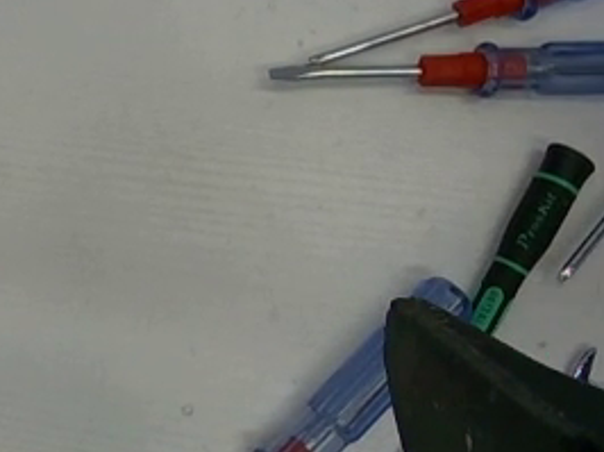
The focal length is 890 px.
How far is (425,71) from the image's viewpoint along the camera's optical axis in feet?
1.100

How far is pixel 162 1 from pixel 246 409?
15.5 cm

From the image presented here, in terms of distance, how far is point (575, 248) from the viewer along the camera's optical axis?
353 mm

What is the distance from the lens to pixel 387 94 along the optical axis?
0.344m

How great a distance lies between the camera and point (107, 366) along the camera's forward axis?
1.042ft

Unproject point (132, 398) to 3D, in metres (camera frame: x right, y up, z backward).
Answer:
(-0.062, -0.063, -0.319)

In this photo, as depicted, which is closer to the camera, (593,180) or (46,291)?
(46,291)

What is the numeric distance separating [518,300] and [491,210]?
3.5cm

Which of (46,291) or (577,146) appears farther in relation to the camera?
(577,146)

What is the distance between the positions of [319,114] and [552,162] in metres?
0.087

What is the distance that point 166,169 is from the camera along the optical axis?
0.327m

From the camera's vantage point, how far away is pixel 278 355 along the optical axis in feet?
1.081

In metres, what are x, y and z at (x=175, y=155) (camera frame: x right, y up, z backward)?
(-0.047, 0.026, -0.328)

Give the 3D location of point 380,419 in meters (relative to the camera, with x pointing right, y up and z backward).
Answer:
(0.028, -0.071, -0.335)

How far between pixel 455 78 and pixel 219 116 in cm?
8.7

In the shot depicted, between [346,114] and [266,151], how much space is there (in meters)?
0.033

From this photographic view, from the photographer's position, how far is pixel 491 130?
35.0 centimetres

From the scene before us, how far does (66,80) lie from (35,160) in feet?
0.105

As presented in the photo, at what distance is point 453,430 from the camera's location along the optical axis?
122mm

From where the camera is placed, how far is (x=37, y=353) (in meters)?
0.313
